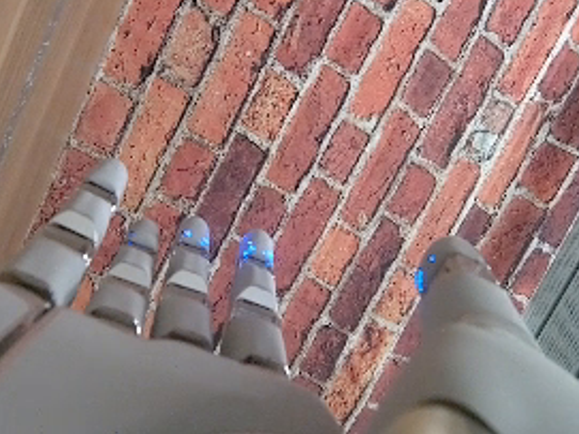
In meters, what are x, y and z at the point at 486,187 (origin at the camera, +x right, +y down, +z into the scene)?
(0.320, -0.045, 0.841)

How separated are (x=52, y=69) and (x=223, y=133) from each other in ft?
0.94

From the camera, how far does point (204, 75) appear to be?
674mm

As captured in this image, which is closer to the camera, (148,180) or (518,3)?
(148,180)

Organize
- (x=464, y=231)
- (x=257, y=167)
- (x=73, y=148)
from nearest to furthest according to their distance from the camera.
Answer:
(x=73, y=148), (x=257, y=167), (x=464, y=231)

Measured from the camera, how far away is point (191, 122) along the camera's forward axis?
26.79 inches

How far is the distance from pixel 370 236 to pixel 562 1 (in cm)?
45.3

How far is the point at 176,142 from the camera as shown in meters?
0.68

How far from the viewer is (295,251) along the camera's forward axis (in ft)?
2.50

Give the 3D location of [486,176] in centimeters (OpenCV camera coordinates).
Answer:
(31.8, -6.1, 83.6)

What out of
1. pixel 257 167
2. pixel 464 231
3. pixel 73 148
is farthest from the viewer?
pixel 464 231

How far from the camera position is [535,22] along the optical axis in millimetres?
806

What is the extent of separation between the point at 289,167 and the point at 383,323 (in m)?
0.30

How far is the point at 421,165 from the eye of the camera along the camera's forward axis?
796mm

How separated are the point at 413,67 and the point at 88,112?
0.49 m

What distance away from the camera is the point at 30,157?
0.49 metres

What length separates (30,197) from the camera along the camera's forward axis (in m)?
0.57

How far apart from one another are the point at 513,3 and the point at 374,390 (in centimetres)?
62.0

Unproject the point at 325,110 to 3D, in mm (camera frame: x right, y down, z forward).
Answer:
(49, -148, 732)

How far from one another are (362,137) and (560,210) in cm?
36.9

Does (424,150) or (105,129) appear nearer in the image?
(105,129)

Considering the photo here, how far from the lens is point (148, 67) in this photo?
2.136 feet
